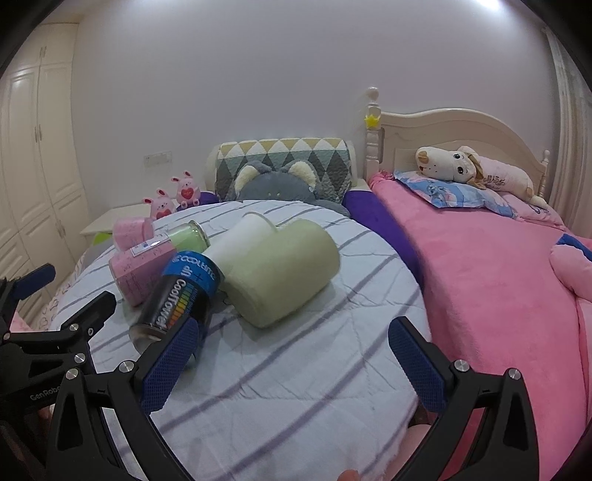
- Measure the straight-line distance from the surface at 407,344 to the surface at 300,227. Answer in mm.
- Best guess: 162mm.
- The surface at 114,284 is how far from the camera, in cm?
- 26.5cm from the camera.
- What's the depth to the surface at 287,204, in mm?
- Roughly 478mm from the viewpoint.
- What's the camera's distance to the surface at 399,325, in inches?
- Estimated at 3.8in.
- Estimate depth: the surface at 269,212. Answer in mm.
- Estimated at 438mm.
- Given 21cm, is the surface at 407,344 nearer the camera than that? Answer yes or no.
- Yes.
